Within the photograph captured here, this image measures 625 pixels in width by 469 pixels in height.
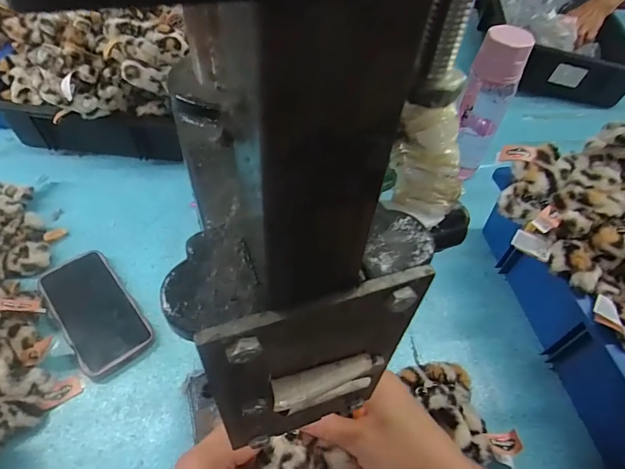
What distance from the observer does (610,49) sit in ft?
3.251

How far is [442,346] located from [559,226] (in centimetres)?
19.4

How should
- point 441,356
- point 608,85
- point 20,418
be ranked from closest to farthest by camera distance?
point 20,418 → point 441,356 → point 608,85

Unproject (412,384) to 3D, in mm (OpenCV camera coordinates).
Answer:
(109, 163, 439)

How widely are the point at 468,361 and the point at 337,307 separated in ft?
1.402

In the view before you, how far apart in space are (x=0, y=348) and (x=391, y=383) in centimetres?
39.3

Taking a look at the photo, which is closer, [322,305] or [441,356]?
[322,305]

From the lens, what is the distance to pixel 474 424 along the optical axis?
0.414 m

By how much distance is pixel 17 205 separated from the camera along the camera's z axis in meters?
0.563

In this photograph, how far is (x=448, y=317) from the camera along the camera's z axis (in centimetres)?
52.9

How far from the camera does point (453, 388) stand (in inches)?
17.47

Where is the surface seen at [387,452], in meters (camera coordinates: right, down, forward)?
(0.051, 0.149, 0.276)

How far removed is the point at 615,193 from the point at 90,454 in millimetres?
630

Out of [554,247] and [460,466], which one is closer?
[460,466]

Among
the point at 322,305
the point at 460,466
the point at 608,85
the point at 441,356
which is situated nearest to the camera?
the point at 322,305

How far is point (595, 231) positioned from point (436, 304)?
199 millimetres

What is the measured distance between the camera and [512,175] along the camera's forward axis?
52.1cm

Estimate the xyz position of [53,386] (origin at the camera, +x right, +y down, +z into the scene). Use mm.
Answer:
(-276, 162, 430)

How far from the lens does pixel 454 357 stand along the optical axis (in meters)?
0.491

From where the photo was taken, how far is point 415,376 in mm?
446

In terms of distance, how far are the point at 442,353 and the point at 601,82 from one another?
2.477 ft

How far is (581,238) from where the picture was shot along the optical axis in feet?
1.472

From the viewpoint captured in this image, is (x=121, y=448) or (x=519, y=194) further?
(x=519, y=194)
